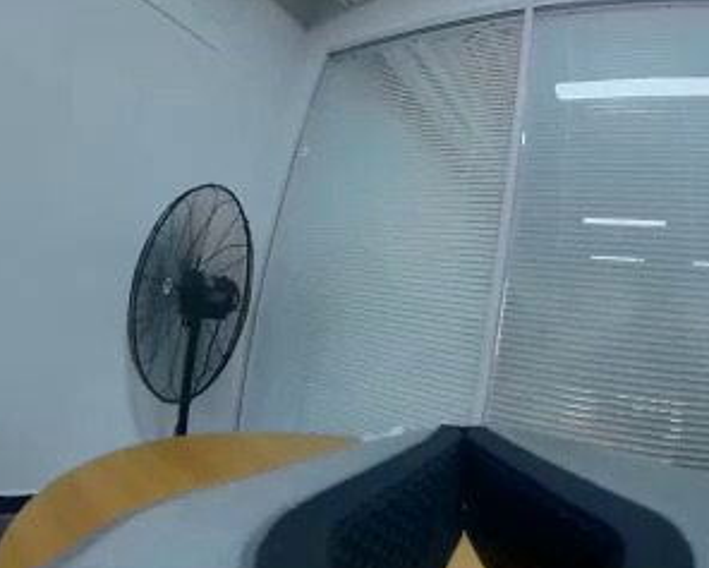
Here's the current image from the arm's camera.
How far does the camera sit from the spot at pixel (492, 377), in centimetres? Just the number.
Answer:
99.7
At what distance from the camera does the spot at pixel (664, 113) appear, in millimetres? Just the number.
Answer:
756
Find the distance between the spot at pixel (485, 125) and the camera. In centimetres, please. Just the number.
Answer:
114.7
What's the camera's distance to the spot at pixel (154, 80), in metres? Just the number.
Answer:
1.402
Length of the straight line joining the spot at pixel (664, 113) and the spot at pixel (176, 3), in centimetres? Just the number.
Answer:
204.2
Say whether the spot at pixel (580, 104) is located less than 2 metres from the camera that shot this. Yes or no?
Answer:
Yes.
